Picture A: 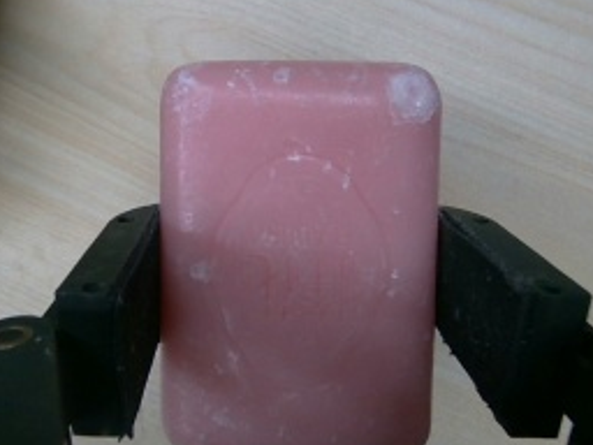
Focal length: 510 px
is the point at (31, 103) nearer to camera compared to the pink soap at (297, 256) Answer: No.
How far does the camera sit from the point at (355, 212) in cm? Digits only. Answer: 8.5
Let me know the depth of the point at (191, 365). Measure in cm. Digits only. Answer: 8.7
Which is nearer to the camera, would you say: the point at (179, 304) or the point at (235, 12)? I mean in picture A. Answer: point at (179, 304)
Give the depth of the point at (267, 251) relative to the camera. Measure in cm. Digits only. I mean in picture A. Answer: 8.5
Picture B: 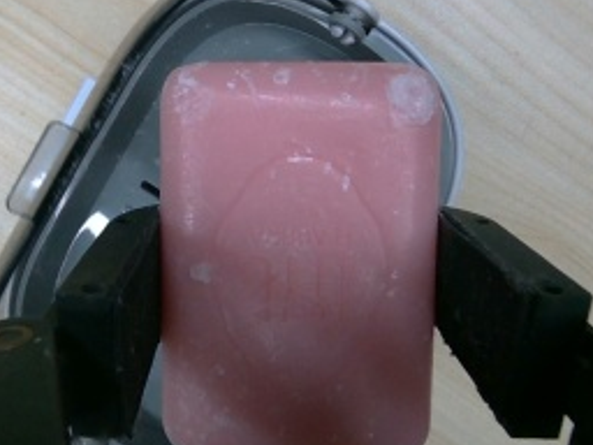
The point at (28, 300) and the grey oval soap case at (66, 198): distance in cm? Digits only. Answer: 2.8
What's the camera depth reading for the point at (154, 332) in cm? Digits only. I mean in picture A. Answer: 8.5
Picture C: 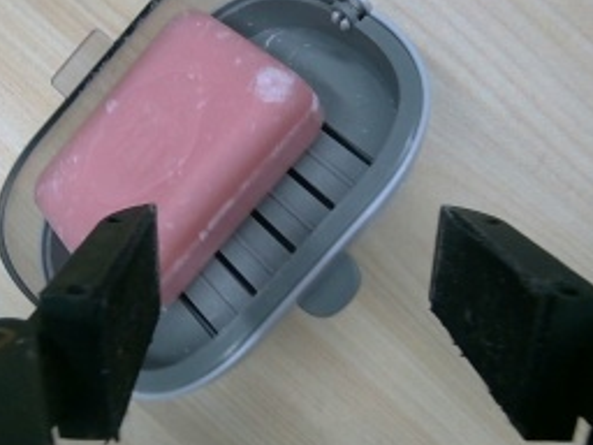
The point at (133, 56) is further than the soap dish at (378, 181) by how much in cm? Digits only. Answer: 3.3
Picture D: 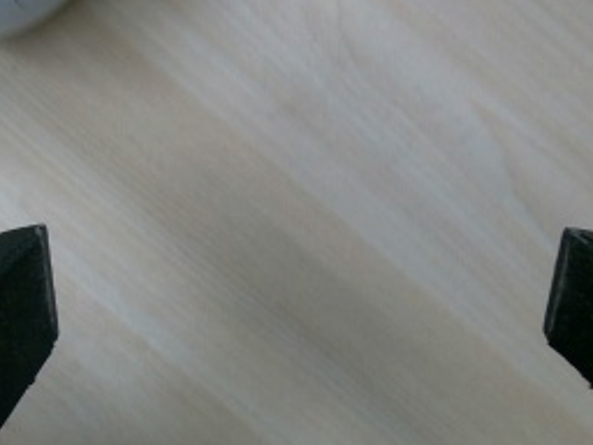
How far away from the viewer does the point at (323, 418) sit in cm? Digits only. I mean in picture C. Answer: 19.6
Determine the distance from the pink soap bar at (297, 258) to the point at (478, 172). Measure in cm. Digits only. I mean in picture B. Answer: 11.1
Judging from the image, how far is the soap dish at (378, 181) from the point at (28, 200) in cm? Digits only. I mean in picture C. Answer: 13.3
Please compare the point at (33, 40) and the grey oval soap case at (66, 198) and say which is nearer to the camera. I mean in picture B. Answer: grey oval soap case at (66, 198)
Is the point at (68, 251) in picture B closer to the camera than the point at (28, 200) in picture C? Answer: Yes.
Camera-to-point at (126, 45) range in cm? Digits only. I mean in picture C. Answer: 18.5
